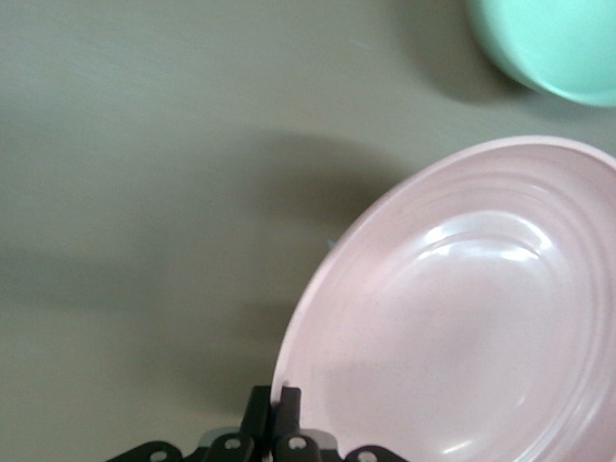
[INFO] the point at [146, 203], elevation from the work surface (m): 0.000
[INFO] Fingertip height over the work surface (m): 0.132
